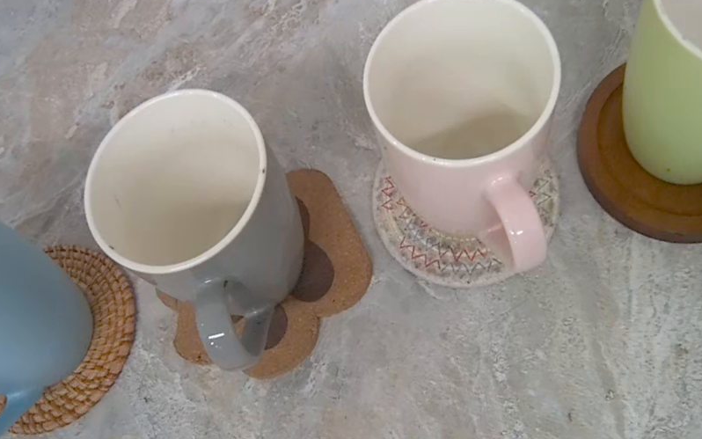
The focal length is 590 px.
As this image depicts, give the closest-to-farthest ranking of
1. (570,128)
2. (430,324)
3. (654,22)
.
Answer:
(654,22) < (430,324) < (570,128)

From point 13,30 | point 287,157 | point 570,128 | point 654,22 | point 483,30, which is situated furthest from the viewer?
point 13,30

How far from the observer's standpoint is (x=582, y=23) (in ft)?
1.227

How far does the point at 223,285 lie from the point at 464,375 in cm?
13.7

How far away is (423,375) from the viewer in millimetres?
313

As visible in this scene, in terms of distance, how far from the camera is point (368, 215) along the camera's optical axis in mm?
355

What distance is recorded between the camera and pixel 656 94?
25.7 centimetres

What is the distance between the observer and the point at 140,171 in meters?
0.287

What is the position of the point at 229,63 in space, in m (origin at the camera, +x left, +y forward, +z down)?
(0.083, 0.423, -0.099)

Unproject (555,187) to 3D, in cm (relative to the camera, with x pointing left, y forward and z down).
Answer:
(-11.6, 32.9, -1.5)

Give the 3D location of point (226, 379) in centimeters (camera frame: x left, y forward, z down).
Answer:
(6.9, 33.6, 8.5)

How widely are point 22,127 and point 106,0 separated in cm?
10.9

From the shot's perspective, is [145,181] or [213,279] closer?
[213,279]

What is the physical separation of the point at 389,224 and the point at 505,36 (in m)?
0.121

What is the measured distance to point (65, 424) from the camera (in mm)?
343

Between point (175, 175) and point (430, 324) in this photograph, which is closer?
point (175, 175)

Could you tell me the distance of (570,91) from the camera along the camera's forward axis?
357mm

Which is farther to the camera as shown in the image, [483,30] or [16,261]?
[16,261]

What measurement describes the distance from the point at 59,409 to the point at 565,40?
1.201 ft

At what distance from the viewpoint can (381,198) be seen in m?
0.350

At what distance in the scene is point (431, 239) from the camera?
334 mm

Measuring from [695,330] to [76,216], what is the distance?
0.377 m

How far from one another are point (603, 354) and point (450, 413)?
8.4 centimetres
